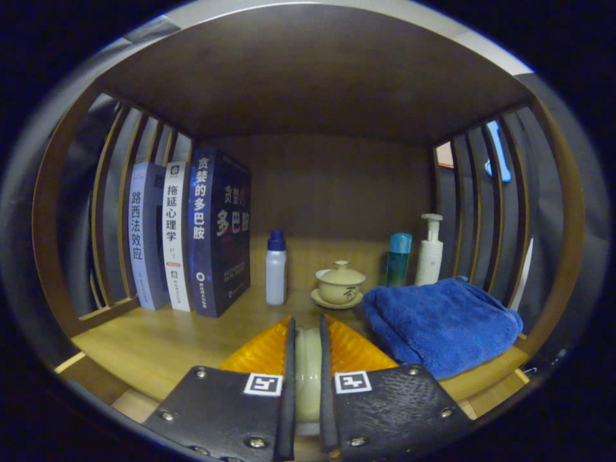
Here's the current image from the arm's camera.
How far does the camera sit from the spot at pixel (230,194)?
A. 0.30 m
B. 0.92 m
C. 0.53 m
A
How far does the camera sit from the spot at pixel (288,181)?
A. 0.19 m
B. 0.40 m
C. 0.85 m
B
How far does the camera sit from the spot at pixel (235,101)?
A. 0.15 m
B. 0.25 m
B
